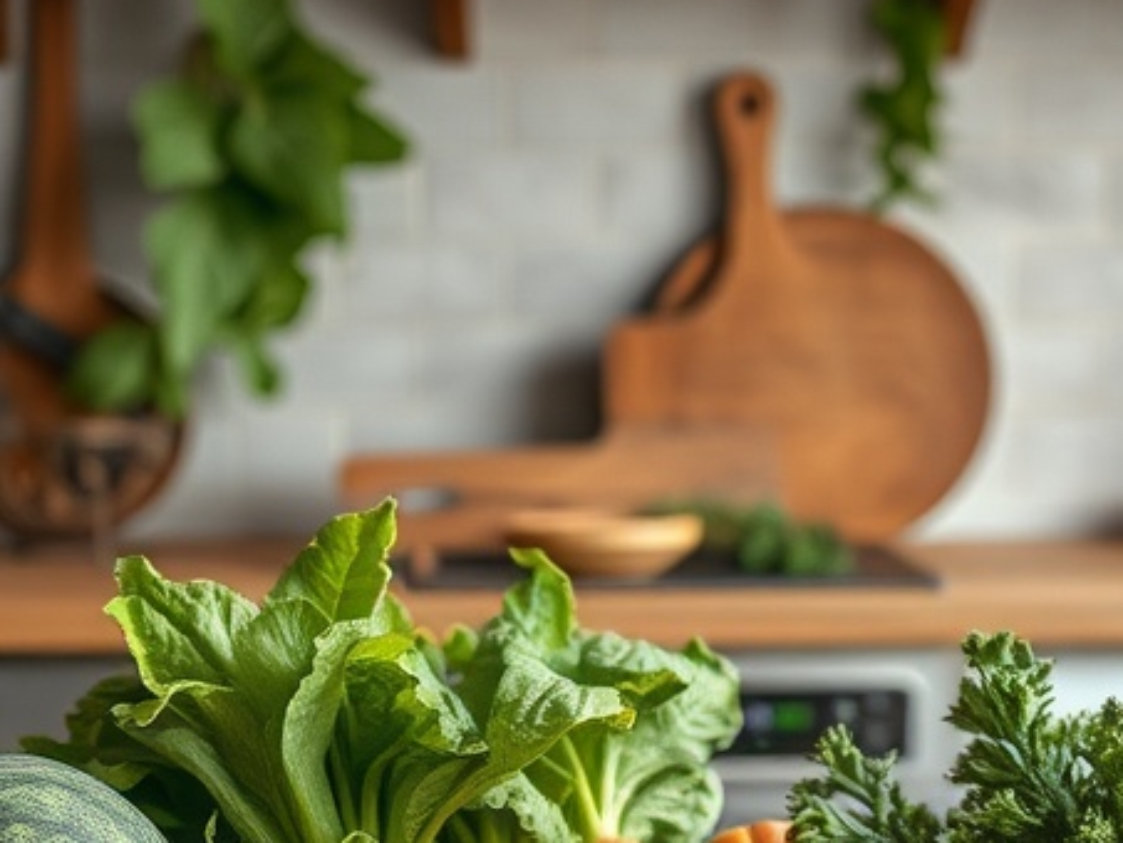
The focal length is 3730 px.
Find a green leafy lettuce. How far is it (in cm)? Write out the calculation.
Pixel: (368, 752)
Edges: (35, 752), (727, 725)
Apparent span = √((727 − 35)² + (752 − 725)²) = 693 px
Actual span ≈ 28.0 cm
Depth = focal length × actual span ÷ apparent span = 3730 × 28.0 ÷ 693 = 150.7 cm
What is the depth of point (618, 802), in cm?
162.0
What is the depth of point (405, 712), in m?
1.479
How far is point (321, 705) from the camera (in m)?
1.461
